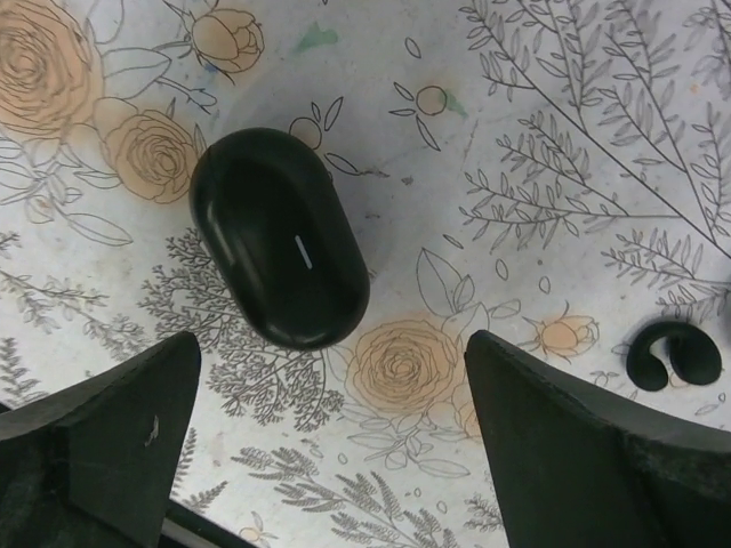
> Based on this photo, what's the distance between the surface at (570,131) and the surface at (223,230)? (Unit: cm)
10.1 cm
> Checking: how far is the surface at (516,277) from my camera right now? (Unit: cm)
16.2 cm
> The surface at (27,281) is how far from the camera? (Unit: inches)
6.1 in
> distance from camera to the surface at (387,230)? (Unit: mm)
154 mm
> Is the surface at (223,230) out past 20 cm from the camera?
no
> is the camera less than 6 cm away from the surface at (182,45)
no
